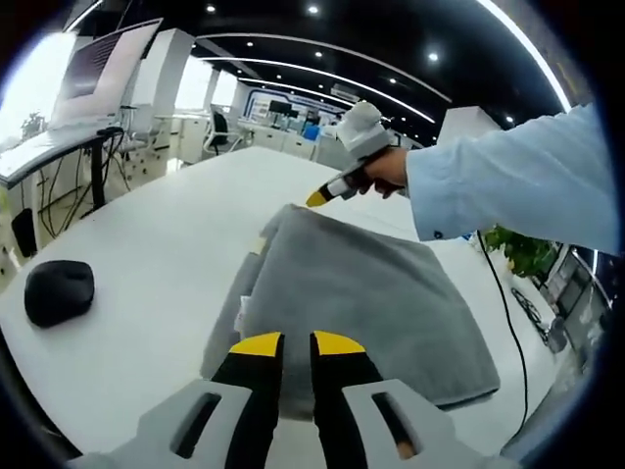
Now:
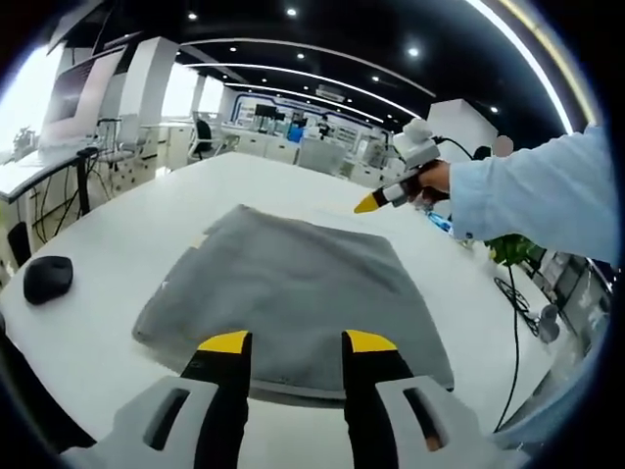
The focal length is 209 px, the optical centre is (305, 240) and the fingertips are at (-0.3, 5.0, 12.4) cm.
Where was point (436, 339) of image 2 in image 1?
[482, 347]
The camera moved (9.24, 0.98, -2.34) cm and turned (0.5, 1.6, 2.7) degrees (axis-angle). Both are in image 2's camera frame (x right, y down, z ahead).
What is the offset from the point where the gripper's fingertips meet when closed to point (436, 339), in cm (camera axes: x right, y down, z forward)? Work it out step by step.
In image 1: (482, 347)
Lens distortion: too large to triangulate
Estimated depth ≈ 23.6 cm
Right of the camera ≈ 19.4 cm
Down from the camera ≈ 14.7 cm
Offset = (right, down, depth) - fingertips = (19.4, 14.7, 23.6) - (-0.3, 5.0, 12.4) = (19.7, 9.7, 11.2) cm
Is that point where the fingertips would close? no
